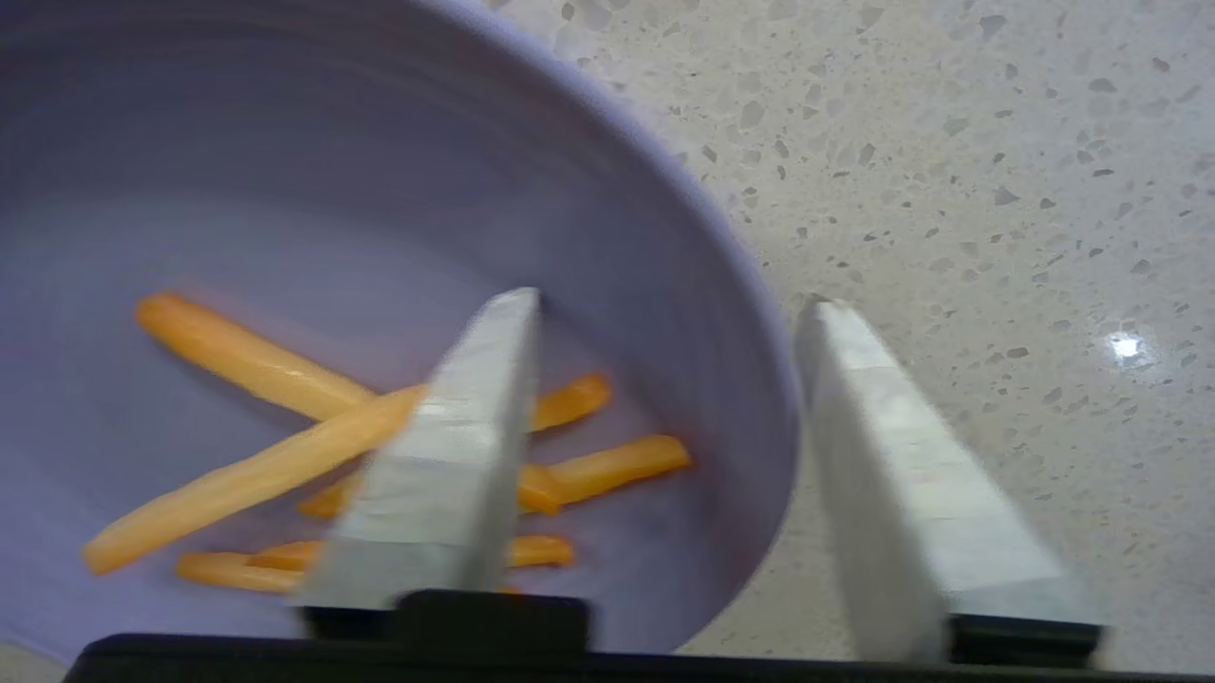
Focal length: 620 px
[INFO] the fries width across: 1 cm
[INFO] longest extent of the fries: 5 cm
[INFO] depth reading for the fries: 13 cm
